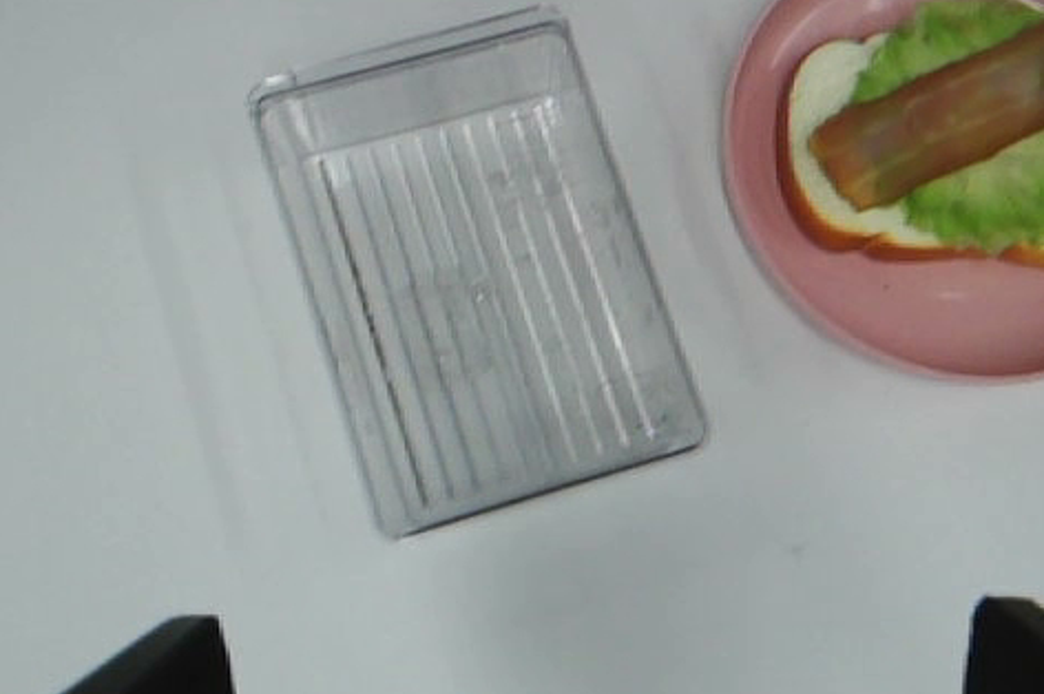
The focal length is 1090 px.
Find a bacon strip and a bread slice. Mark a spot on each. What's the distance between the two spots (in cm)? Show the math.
Bacon strip: at (958, 113), depth ≈ 45.9 cm
Bread slice: at (826, 78), depth ≈ 47.4 cm
Offset across the image ≈ 5.5 cm
Depth offset = 47.4 − 45.9 = 1.5 cm
Total distance = √(offset across the image² + depth offset²) = √(5.5² + 1.5²) = 5.7 cm
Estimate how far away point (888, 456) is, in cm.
46.7
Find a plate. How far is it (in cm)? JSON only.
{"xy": [983, 317], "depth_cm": 47.6}
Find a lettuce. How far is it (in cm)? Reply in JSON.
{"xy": [1022, 195], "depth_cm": 46.2}
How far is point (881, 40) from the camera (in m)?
0.478
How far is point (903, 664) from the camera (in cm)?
44.9
